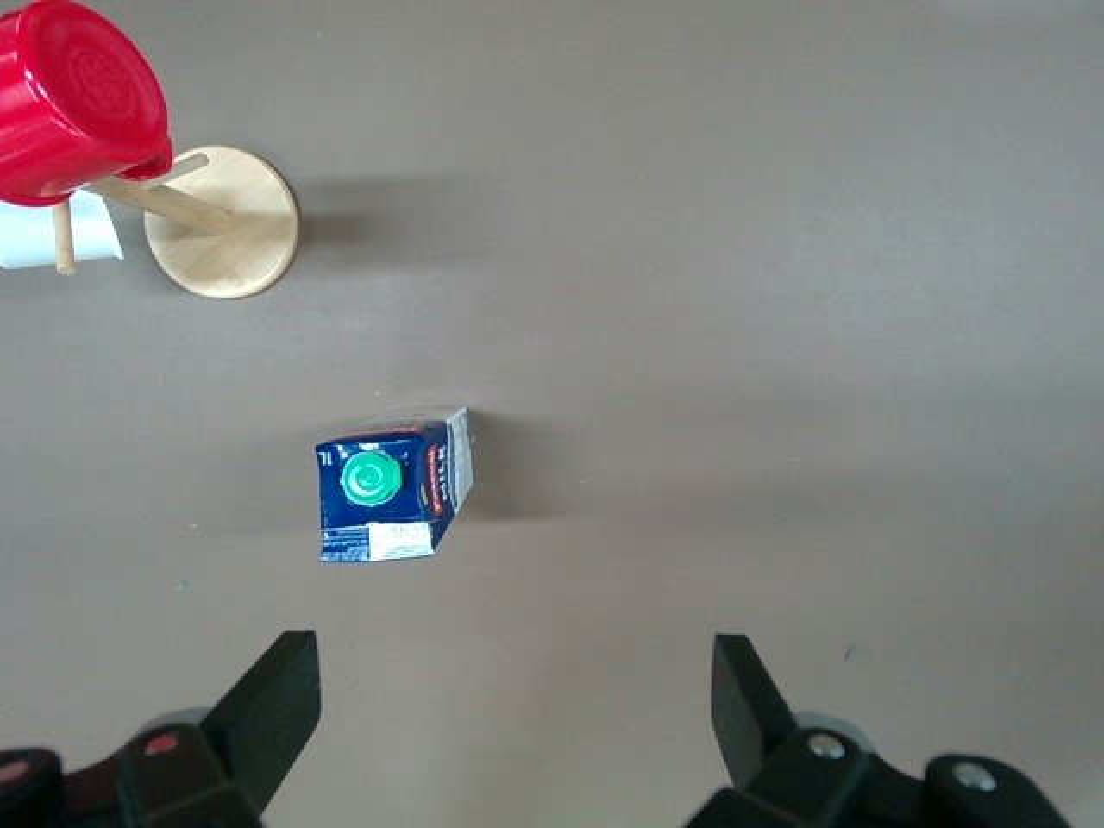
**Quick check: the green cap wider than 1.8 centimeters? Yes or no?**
yes

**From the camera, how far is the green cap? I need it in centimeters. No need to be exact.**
In camera coordinates, the green cap has a depth of 40 centimeters.

